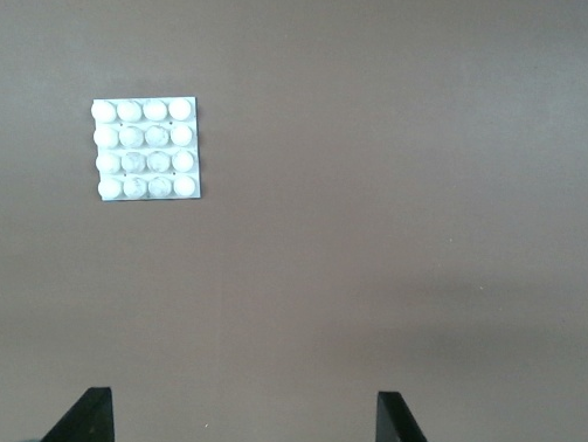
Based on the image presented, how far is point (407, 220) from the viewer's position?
1.966ft

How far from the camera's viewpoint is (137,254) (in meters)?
0.595

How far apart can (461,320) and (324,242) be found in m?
0.217

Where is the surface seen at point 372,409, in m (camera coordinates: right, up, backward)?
(0.110, -0.267, -0.632)

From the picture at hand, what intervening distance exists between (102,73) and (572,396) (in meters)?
0.771

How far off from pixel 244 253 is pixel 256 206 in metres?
0.064

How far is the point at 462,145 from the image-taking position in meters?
0.589

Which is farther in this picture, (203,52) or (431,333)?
(431,333)

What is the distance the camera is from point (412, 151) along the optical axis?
0.588 m

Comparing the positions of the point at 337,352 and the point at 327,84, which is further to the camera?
the point at 337,352

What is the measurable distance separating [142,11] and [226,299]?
381mm

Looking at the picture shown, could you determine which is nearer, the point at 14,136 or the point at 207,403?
the point at 14,136

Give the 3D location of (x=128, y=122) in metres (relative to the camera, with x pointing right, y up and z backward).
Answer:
(-0.209, 0.124, -0.565)

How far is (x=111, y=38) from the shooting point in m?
0.560

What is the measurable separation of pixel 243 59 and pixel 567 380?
2.032ft

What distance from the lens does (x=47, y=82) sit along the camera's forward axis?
22.23 inches

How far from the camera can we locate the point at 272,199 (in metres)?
0.591

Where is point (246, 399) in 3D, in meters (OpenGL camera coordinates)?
(-0.067, -0.251, -0.625)

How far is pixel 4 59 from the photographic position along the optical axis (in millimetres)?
559

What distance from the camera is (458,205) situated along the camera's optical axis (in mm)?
599

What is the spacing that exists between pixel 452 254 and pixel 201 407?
406 millimetres
